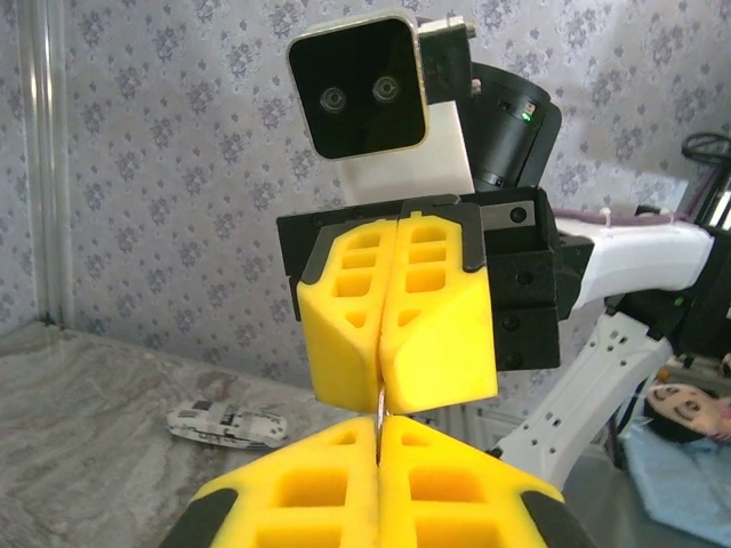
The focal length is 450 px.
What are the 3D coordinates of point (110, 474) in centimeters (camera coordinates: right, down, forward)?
(-30.9, 23.6, 52.4)

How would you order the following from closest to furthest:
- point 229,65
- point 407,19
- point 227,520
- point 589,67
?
point 227,520, point 407,19, point 589,67, point 229,65

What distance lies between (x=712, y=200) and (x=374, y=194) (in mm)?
666

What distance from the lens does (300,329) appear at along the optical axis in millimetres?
800

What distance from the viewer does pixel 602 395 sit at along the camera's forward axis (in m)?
0.423

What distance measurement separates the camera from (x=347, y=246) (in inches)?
5.37

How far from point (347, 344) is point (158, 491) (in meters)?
0.536

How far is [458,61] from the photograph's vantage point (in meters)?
0.150

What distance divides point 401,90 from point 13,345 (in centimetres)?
82.2

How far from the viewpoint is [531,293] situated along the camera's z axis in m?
0.164

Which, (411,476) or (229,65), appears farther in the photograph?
(229,65)

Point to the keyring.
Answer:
(380, 402)

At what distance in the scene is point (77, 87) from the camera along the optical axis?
70.3 cm

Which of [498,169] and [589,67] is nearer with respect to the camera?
[498,169]

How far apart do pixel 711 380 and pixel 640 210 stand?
81.9 cm

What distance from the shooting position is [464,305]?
0.105 m

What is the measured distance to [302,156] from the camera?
2.297 ft

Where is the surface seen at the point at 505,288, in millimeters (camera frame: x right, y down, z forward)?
(50, 5, 165)
